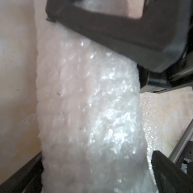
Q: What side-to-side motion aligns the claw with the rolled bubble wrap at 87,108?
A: left 0.007 m
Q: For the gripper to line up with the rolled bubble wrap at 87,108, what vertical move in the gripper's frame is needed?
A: up 0.054 m
